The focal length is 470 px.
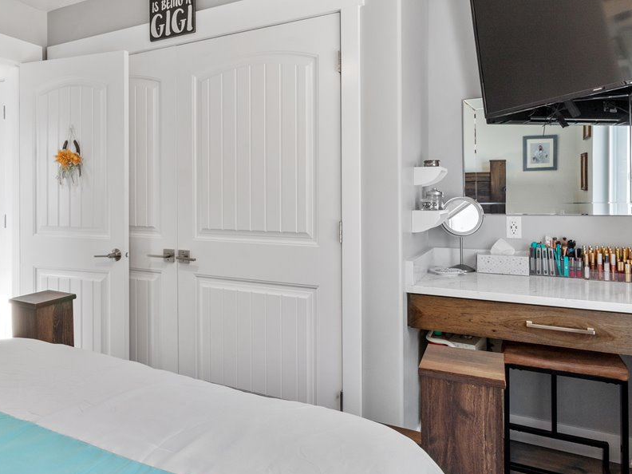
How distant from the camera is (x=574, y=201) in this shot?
2392mm

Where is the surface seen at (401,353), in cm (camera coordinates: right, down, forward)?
(37, 51, 213)

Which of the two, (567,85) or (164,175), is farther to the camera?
(164,175)

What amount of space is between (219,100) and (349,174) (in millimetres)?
801

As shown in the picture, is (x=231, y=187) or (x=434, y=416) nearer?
(x=434, y=416)

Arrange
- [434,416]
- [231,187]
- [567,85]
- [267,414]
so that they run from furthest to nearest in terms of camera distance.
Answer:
[231,187] → [567,85] → [434,416] → [267,414]

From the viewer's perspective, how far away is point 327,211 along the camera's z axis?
2.19m

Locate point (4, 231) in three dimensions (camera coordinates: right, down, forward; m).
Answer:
(-2.15, -0.04, 3.05)

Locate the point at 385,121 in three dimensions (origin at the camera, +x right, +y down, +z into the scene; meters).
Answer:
(0.29, -0.50, 2.11)

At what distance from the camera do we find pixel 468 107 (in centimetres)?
256

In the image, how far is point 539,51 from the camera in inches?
75.2

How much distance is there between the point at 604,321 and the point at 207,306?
5.66 ft

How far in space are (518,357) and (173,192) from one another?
1814mm

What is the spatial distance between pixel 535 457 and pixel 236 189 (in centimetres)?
191

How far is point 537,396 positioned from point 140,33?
2.85 m

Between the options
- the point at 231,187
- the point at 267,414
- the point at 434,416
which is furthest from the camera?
the point at 231,187

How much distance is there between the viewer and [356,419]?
3.33ft

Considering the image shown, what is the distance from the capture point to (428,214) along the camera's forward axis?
232 centimetres

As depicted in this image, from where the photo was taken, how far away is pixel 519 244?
8.28 ft

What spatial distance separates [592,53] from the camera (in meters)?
1.71

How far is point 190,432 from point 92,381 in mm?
371

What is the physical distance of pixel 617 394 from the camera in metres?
2.38

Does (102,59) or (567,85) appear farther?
(102,59)
